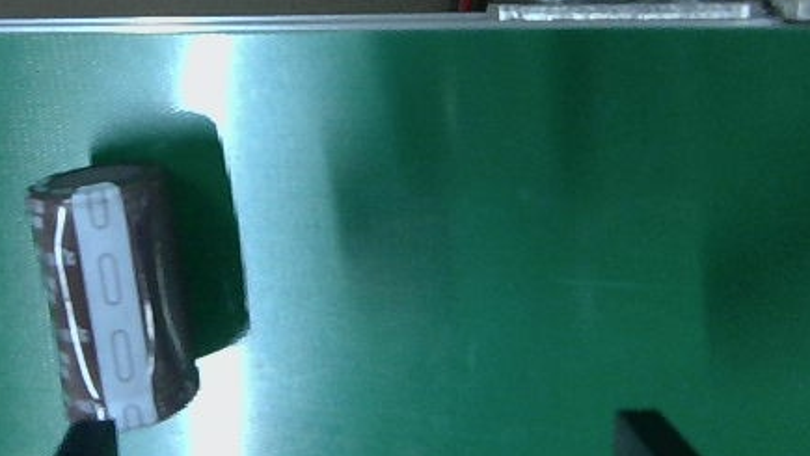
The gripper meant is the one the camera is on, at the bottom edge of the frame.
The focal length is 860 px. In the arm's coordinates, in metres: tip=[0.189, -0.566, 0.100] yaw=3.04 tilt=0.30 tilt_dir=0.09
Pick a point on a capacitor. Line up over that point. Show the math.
Capacitor: pixel (99, 216)
Going straight down, the gripper lands at: (392, 365)
Gap right in the image: about -0.058 m
Gap up in the image: about 0.036 m
Image right, in the arm's axes = (cos(yaw), sin(yaw)) = (cos(3.04), sin(3.04)) = (-0.995, 0.101)
Image up, in the arm's axes = (-sin(yaw), cos(yaw)) = (-0.101, -0.995)
Move = gap right * image right + gap up * image up = -0.058 * (-0.995, 0.101) + 0.036 * (-0.101, -0.995) = (0.054, -0.042) m
Goal = tip + move = (0.189, -0.566) + (0.054, -0.042) = (0.243, -0.608) m
Length of the move = sqrt(0.054^2 + (-0.042)^2) = 0.068 m
Already lined up (within 0.02 m)? 0.068 >= 0.02, so no
